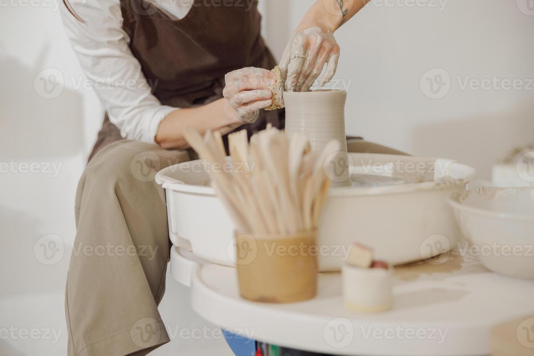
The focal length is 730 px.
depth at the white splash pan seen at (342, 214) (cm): 99.1
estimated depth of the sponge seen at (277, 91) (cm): 125.6
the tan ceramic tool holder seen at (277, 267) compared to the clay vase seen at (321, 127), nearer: tan ceramic tool holder
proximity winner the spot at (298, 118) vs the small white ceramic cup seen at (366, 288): small white ceramic cup seen at (366, 288)
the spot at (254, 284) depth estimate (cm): 94.0
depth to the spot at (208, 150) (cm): 94.2
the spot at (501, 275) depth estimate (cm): 102.4
